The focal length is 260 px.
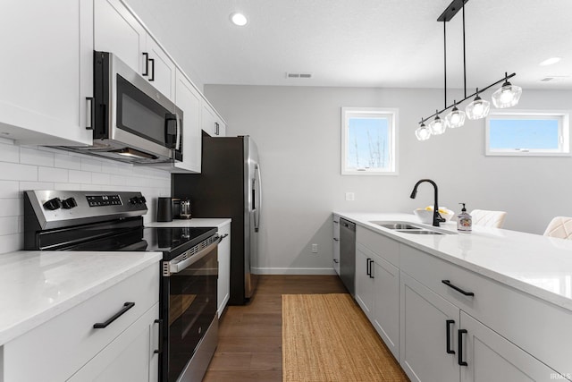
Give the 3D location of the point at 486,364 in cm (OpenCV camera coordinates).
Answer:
(69, 60, 89)

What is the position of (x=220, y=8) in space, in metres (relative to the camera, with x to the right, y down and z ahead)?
(-0.54, -1.49, 2.11)

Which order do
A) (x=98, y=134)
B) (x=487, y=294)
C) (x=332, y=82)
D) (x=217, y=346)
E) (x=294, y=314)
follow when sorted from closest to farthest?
1. (x=487, y=294)
2. (x=98, y=134)
3. (x=217, y=346)
4. (x=294, y=314)
5. (x=332, y=82)

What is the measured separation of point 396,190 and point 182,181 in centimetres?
279

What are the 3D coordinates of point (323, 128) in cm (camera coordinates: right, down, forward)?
(52, -88, 362)

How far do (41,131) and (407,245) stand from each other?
5.76ft

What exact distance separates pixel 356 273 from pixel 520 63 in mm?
3028

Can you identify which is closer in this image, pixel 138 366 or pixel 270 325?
pixel 138 366

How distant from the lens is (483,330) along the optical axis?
0.92m

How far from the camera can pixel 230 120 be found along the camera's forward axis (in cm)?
358

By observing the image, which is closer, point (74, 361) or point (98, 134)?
point (74, 361)

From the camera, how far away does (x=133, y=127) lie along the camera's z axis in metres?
1.32

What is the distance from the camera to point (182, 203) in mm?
2492

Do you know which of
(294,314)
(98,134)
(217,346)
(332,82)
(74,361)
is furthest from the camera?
(332,82)

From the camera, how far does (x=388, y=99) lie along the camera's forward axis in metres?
3.66

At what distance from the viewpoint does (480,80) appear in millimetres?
3361

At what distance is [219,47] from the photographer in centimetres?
268

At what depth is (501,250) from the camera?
1188 mm

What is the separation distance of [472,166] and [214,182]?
350 centimetres

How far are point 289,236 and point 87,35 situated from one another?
2.93 metres

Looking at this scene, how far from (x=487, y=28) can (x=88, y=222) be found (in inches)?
135

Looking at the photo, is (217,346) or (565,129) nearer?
(217,346)

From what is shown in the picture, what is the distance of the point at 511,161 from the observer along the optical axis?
11.9 feet
